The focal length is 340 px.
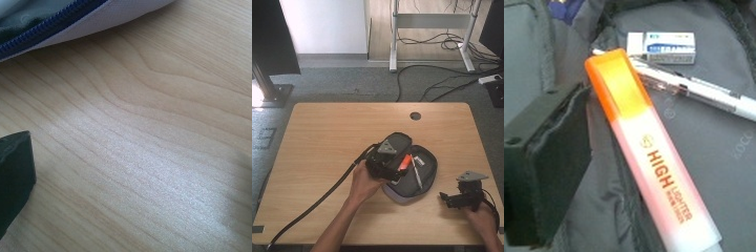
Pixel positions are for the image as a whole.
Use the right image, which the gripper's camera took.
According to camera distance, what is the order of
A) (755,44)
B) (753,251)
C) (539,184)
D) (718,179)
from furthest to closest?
(755,44) → (718,179) → (753,251) → (539,184)

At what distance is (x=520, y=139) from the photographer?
81 millimetres

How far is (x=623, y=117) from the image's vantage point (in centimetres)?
17.7

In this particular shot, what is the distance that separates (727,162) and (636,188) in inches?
2.04

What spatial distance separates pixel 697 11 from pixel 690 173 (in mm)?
117

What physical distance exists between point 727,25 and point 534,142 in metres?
0.179

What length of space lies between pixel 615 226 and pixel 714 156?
6.5cm

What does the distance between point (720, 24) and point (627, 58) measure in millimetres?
78

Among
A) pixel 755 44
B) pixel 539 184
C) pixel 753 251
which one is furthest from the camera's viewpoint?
pixel 755 44

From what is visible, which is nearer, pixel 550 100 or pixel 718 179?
pixel 550 100

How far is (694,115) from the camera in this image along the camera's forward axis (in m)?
0.198

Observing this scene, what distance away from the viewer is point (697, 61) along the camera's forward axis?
8.48 inches

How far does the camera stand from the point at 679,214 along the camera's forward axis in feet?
0.514

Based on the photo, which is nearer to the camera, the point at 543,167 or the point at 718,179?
the point at 543,167

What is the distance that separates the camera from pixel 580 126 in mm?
105

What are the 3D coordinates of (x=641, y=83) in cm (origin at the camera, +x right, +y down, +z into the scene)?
(0.7, -2.3, 18.4)

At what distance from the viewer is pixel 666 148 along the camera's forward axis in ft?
0.554

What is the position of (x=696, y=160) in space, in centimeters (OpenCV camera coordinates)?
(3.7, 1.9, 18.5)

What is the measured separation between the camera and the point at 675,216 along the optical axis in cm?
15.6

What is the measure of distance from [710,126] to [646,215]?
0.063 m

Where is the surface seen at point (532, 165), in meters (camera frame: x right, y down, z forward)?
(-0.021, 0.009, 0.079)

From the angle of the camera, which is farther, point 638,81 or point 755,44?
point 755,44

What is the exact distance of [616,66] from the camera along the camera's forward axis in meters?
0.185
